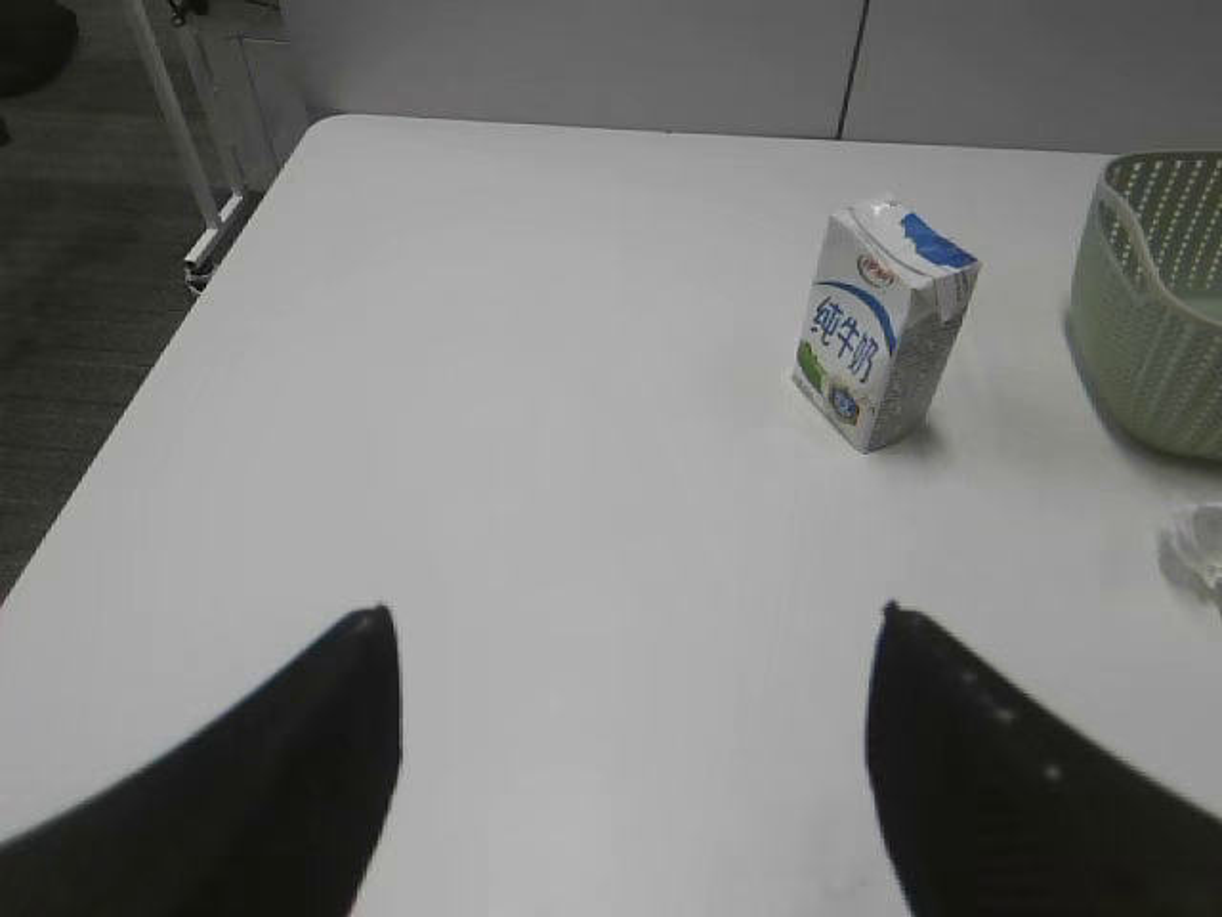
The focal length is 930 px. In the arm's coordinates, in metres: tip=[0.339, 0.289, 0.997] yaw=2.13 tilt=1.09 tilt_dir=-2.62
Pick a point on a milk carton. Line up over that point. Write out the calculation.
Milk carton: pixel (892, 281)
Going straight down, the gripper lands: below the picture
Error right in the picture ≈ 0.129 m
Error up in the picture ≈ 0.276 m
Picture right, in the arm's axes = (cos(yaw), sin(yaw)) = (cos(2.13), sin(2.13)) = (-0.531, 0.848)
Picture up, in the arm's axes = (-sin(yaw), cos(yaw)) = (-0.848, -0.531)
Move = error right × picture right + error up × picture up = 0.129 × (-0.531, 0.848) + 0.276 × (-0.848, -0.531) = (-0.303, -0.037) m
Goal = tip + move = (0.339, 0.289) + (-0.303, -0.037) = (0.036, 0.252) m
Distance to move = √((-0.303)² + (-0.037)²) = 0.305 m
Already lined up (within 0.02 m)? 0.305 ≥ 0.02, so no
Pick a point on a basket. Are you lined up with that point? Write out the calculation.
Basket: pixel (1148, 276)
Going straight down, the gripper lands: below the picture
Error right in the picture ≈ 0.251 m
Error up in the picture ≈ 0.290 m
Picture right, in the arm's axes = (cos(yaw), sin(yaw)) = (cos(2.13), sin(2.13)) = (-0.531, 0.848)
Picture up, in the arm's axes = (-sin(yaw), cos(yaw)) = (-0.848, -0.531)
Move = error right × picture right + error up × picture up = 0.251 × (-0.531, 0.848) + 0.290 × (-0.848, -0.531) = (-0.379, 0.059) m
Goal = tip + move = (0.339, 0.289) + (-0.379, 0.059) = (-0.040, 0.348) m
Distance to move = √((-0.379)² + 0.059²) = 0.384 m
Lined up (within 0.02 m)? 0.384 ≥ 0.02, so no
